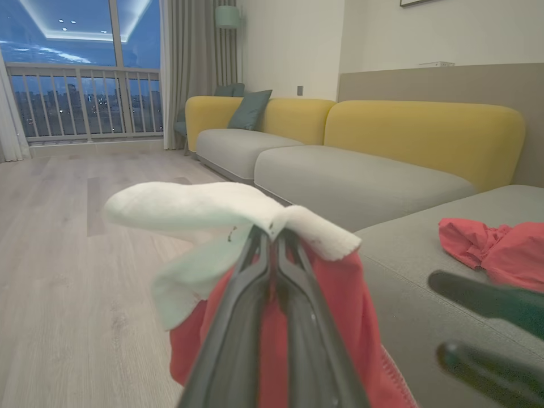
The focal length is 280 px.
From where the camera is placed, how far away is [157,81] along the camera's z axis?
3681mm

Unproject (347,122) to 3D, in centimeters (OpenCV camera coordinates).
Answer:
(53.5, -58.5, 194.0)

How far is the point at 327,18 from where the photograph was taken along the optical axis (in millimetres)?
2398

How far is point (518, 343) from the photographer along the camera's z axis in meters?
0.38

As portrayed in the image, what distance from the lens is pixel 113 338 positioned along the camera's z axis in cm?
82.3

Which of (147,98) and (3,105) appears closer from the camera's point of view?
(3,105)

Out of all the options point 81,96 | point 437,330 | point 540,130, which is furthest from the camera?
point 81,96

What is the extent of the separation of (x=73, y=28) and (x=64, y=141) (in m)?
1.30

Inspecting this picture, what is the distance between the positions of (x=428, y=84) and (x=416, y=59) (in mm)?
550

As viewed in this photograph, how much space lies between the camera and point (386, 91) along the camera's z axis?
1.92 m

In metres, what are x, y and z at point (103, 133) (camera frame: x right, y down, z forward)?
(-2.148, -0.900, 3.521)

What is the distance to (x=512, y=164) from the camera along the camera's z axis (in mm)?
1248

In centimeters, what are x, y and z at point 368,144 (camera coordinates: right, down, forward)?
(63.4, -39.5, 179.5)

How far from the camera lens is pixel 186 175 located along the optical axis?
97.93 inches

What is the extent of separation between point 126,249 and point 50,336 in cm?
51.4

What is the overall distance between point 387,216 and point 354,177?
25.2 cm

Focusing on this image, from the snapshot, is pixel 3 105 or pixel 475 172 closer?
pixel 475 172

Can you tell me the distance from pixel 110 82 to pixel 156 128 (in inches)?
29.75

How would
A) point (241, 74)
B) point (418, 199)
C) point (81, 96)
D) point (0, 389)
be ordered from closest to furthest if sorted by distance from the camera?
1. point (0, 389)
2. point (418, 199)
3. point (81, 96)
4. point (241, 74)

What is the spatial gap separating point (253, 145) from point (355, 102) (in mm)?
796

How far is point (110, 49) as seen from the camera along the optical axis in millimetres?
3326

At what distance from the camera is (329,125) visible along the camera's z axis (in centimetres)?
210.2

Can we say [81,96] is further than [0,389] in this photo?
Yes
